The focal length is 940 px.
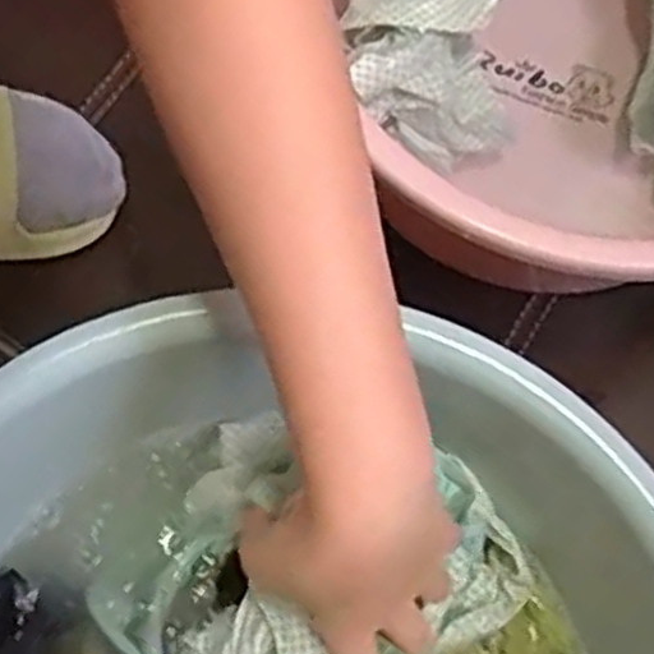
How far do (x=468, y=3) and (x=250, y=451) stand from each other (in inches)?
10.29

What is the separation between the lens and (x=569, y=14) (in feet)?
1.919

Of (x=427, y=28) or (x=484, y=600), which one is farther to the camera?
(x=427, y=28)

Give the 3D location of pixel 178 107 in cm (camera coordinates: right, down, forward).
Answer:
(-4.8, -6.9, 30.8)

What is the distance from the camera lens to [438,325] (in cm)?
42.4

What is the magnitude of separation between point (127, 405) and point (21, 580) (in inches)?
4.03

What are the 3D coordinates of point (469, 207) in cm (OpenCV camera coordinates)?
(6.4, -5.3, 44.7)

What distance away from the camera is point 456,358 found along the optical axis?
0.426 metres

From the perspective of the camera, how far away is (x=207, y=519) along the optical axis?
1.557ft

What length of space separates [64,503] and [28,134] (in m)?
0.226

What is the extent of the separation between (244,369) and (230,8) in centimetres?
21.9

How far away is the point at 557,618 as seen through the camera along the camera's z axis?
47.2 cm

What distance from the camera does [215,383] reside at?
0.478m

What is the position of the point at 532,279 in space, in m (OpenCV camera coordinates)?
(0.119, -0.026, 0.568)

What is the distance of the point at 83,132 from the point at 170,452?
0.213 meters

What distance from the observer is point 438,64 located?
515 mm

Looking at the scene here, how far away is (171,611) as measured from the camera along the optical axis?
456 mm

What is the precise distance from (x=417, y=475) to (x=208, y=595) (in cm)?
18.6

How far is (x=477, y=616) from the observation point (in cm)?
46.7
